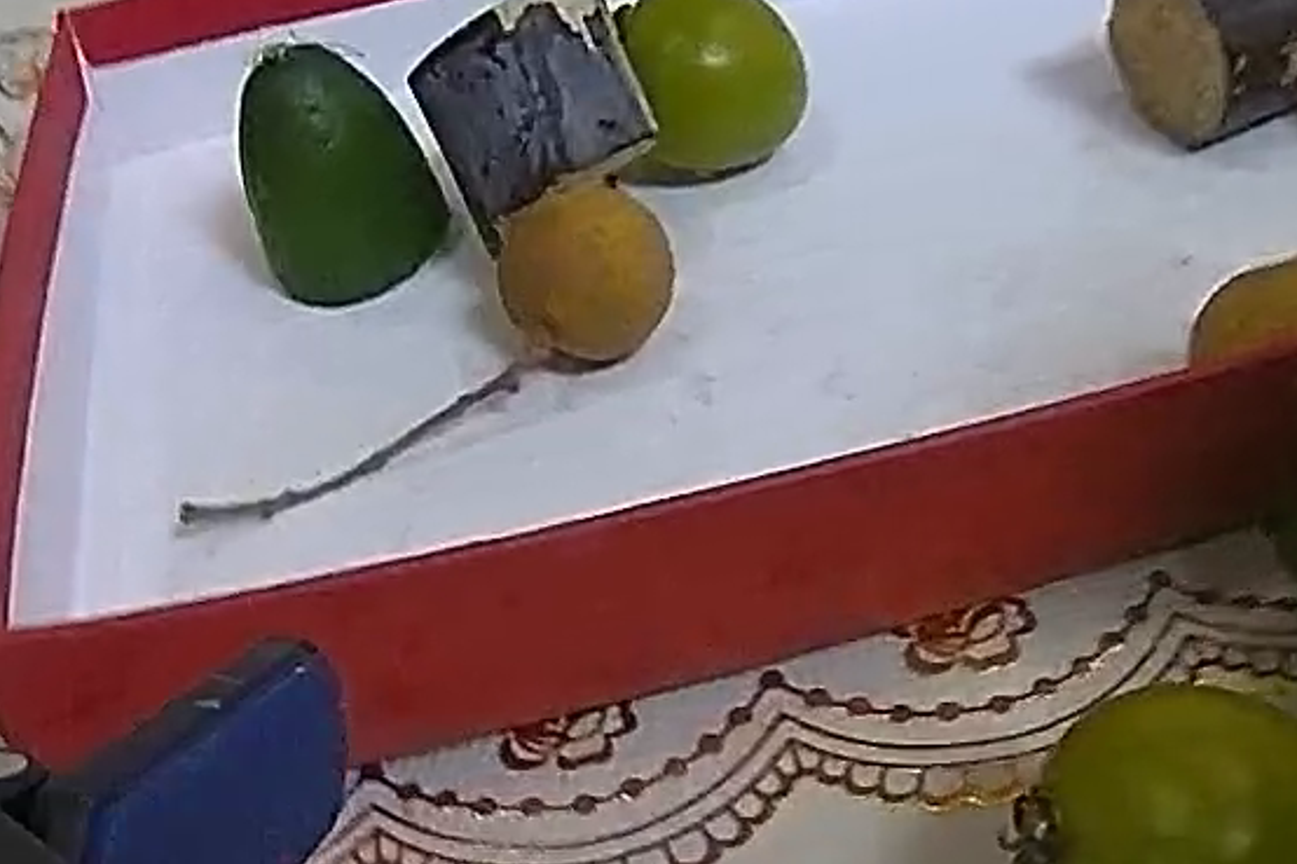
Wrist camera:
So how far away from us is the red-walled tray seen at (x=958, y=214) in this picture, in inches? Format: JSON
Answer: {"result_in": 11.9}
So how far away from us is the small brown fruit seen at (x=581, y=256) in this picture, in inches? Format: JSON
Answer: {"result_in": 10.2}
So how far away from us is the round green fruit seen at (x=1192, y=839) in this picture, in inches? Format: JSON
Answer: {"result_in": 6.4}
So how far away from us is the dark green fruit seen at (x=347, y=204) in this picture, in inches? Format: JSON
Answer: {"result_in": 11.0}
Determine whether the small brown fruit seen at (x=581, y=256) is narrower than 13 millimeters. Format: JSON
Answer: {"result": false}
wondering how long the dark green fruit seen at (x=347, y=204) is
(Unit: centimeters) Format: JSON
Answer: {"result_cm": 4.5}
